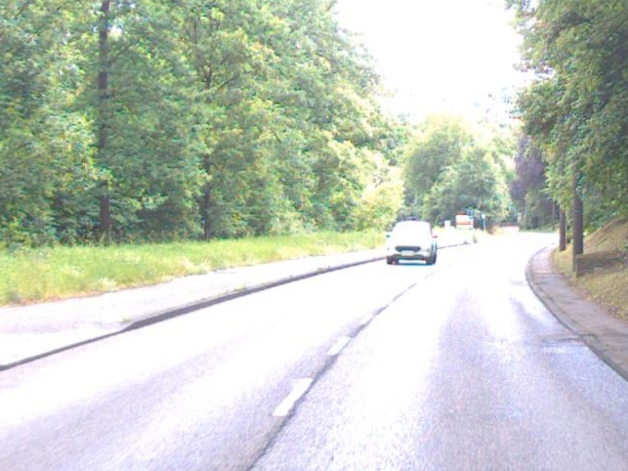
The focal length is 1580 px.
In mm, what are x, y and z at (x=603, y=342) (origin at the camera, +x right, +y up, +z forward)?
(3752, -1332, 20260)

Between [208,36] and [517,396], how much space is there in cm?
5946

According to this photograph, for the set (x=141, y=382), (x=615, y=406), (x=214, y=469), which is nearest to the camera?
(x=214, y=469)

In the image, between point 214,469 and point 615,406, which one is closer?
point 214,469

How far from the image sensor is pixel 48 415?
13209mm

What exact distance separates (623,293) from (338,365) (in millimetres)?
14767

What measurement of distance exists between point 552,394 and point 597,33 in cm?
1481

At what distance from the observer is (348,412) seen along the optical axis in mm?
13214

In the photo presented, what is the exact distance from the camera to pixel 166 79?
6110 centimetres

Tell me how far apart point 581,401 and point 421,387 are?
1.75 metres

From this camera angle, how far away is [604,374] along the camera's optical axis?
16.6 meters

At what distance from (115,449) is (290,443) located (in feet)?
4.17

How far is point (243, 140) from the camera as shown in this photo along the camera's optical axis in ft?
237

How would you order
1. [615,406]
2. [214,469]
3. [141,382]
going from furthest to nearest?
[141,382] → [615,406] → [214,469]

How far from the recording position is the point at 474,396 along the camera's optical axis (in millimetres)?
14559

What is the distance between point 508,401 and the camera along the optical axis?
14.1 m

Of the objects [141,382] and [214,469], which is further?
[141,382]

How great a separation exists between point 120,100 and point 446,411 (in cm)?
4814

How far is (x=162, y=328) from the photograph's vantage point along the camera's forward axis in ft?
78.9

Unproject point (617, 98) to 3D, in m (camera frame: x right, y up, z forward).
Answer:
(5.48, 2.37, 28.15)

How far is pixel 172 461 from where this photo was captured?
10.5 metres

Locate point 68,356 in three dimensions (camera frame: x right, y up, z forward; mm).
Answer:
(-2857, -1347, 18833)
